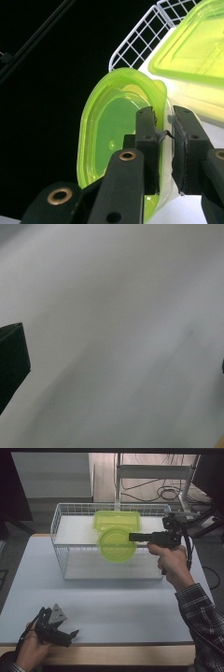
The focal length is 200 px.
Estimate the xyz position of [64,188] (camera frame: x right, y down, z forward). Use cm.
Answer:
(-1.4, 2.3, 6.4)

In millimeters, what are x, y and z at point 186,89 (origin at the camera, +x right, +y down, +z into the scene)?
(84, -26, 222)

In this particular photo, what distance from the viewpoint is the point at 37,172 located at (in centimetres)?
123.0

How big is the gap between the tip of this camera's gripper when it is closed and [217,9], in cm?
21.6

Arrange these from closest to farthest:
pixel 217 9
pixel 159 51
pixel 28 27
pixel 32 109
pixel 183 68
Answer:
pixel 183 68, pixel 159 51, pixel 217 9, pixel 28 27, pixel 32 109

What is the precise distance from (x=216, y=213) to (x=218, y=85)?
0.088 m

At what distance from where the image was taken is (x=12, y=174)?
1.187 meters

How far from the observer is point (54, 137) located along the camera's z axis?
121.4 centimetres

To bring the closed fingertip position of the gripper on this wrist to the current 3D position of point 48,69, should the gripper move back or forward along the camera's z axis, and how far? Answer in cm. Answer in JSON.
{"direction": "forward", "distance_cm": 100.2}

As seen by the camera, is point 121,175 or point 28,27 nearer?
point 121,175

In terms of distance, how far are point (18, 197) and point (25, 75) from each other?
2.242 feet

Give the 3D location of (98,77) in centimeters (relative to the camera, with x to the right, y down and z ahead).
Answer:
(-7.4, -19.8, 121.1)

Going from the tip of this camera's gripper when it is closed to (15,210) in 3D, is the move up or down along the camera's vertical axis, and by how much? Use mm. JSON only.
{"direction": "down", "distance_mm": 555}

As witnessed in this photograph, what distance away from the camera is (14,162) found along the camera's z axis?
117.4 cm

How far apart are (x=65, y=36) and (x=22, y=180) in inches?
32.23

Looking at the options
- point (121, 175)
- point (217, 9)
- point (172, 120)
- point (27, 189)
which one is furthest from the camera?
point (27, 189)

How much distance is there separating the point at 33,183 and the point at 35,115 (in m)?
0.404

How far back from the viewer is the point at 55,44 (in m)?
1.088

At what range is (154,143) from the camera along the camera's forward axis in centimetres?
7.9

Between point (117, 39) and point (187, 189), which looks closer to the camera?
point (187, 189)

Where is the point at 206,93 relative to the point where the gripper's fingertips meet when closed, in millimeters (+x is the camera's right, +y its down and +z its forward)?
(68, -25, 83)

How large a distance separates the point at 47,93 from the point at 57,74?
11.7cm

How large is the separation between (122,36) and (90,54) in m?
0.218

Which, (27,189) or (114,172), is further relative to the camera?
(27,189)

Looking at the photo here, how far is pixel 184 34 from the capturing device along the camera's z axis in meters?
0.225

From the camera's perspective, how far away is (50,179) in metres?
1.268

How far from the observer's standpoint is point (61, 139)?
123.0cm
